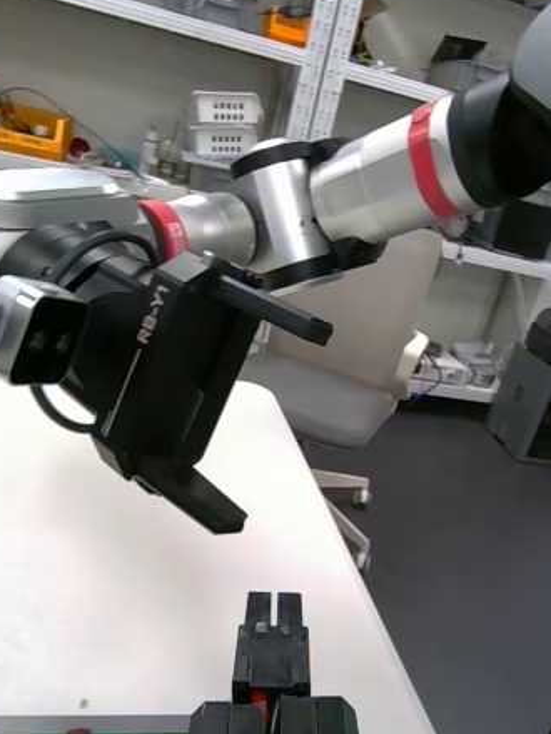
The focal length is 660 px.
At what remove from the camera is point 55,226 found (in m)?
0.40

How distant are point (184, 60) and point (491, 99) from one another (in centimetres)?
279.3

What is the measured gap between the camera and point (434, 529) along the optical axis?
241.8 centimetres

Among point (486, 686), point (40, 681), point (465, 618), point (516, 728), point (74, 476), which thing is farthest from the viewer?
point (465, 618)

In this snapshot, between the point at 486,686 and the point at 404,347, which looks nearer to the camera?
the point at 486,686

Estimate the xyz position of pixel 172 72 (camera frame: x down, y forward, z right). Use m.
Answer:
(-1.274, 2.967, -0.443)

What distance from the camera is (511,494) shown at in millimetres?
2821

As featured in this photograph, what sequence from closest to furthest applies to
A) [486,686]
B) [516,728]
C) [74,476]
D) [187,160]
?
[74,476] < [516,728] < [486,686] < [187,160]

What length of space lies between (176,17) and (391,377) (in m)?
1.65

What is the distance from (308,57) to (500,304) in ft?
5.90

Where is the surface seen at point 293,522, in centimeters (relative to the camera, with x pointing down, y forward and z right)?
(18.8, 77.2, 2.1)

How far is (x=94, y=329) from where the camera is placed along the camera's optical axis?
332 mm

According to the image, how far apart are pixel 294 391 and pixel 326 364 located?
0.627ft

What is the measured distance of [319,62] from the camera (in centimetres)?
282.0

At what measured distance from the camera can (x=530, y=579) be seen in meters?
2.22

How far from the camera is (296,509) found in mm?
803

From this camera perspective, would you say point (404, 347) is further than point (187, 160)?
No

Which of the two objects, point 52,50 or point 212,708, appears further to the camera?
point 52,50

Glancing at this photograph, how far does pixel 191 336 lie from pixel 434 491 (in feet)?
8.40

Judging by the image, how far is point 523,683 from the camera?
5.651 ft

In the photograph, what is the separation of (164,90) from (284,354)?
5.021 feet

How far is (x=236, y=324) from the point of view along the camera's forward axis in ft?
1.10

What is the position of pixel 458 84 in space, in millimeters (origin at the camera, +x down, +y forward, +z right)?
(-1250, 2990, 812)
